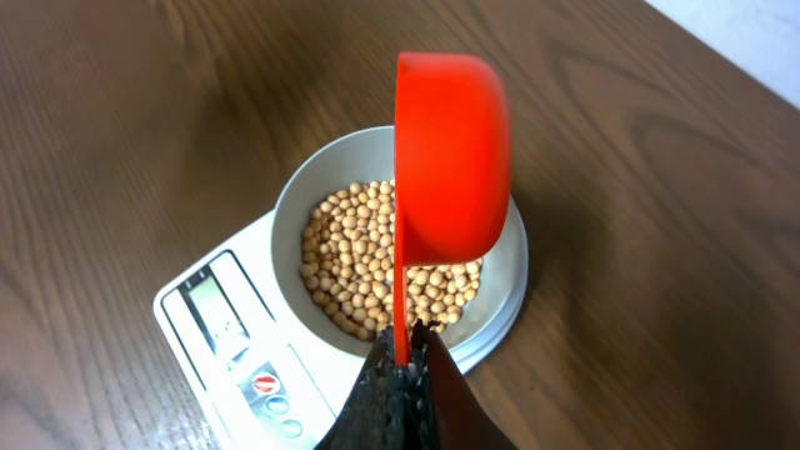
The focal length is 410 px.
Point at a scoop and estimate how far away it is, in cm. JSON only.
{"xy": [451, 108], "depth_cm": 9.9}
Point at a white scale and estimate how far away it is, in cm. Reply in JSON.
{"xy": [270, 380], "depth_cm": 23.1}
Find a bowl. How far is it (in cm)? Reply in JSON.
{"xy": [356, 158], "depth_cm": 22.5}
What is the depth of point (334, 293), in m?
0.214
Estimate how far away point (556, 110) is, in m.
0.320
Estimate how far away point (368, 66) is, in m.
0.341
